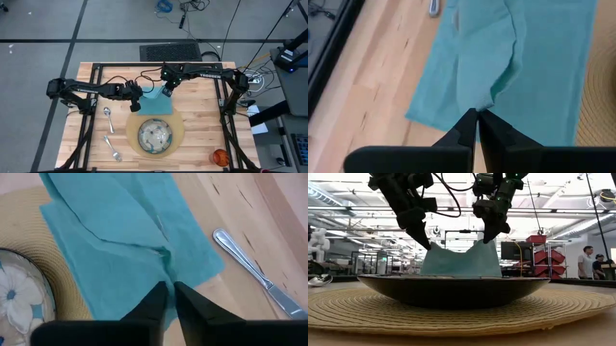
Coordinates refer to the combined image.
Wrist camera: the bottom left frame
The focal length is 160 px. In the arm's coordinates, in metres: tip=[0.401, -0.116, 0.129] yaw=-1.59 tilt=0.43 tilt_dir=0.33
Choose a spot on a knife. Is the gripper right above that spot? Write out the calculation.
Knife: pixel (250, 271)
Going straight down, the gripper lands at: (174, 276)
Offset right in the picture ≈ 0.110 m
Offset up in the picture ≈ 0.007 m
Picture right, in the arm's axes = (cos(yaw), sin(yaw)) = (cos(-1.59), sin(-1.59)) = (-0.019, -1.000)
Picture up, in the arm's axes = (-sin(yaw), cos(yaw)) = (1.000, -0.019)
Move = offset right × picture right + offset up × picture up = 0.110 × (-0.019, -1.000) + 0.007 × (1.000, -0.019) = (0.005, -0.110) m
Goal = tip + move = (0.401, -0.116) + (0.005, -0.110) = (0.406, -0.226) m
Distance to move = √(0.005² + (-0.110)²) = 0.110 m
Lined up (within 0.02 m)? 0.110 ≥ 0.02, so no
